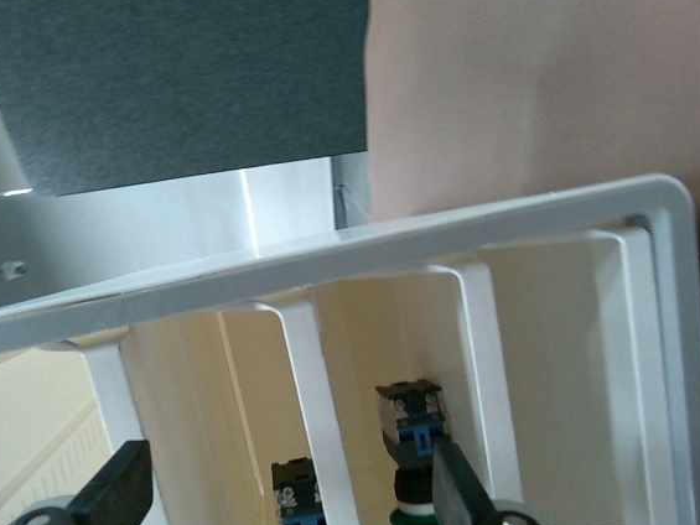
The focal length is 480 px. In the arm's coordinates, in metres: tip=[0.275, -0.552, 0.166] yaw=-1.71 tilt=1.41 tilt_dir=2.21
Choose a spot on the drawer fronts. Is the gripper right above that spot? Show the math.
Drawer fronts: pixel (307, 395)
Spot straight below the gripper: (684, 374)
Gap right in the picture ≈ -0.020 m
Gap up in the picture ≈ 0.010 m, ignoring height (the point only appears below the landing spot because of the viewpoint)
Picture right, in the arm's axes = (cos(yaw), sin(yaw)) = (cos(-1.71), sin(-1.71)) = (-0.139, -0.990)
Picture up, in the arm's axes = (-sin(yaw), cos(yaw)) = (0.990, -0.139)
Move = gap right · picture right + gap up · picture up = -0.020 · (-0.139, -0.990) + 0.010 · (0.990, -0.139) = (0.013, 0.018) m
Goal = tip + move = (0.275, -0.552) + (0.013, 0.018) = (0.288, -0.534) m
Length of the move = √(0.013² + 0.018²) = 0.022 m
Lined up (within 0.02 m)? 0.022 ≥ 0.02, so no
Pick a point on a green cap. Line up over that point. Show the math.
Green cap: pixel (416, 521)
Spot straight below the gripper: (684, 374)
Gap right in the picture ≈ 0.002 m
Gap up in the picture ≈ -0.110 m
Picture right, in the arm's axes = (cos(yaw), sin(yaw)) = (cos(-1.71), sin(-1.71)) = (-0.139, -0.990)
Picture up, in the arm's axes = (-sin(yaw), cos(yaw)) = (0.990, -0.139)
Move = gap right · picture right + gap up · picture up = 0.002 · (-0.139, -0.990) + (-0.110) · (0.990, -0.139) = (-0.109, 0.013) m
Goal = tip + move = (0.275, -0.552) + (-0.109, 0.013) = (0.166, -0.539) m
Length of the move = √((-0.109)² + 0.013²) = 0.110 m
Already lined up (within 0.02 m)? 0.110 ≥ 0.02, so no
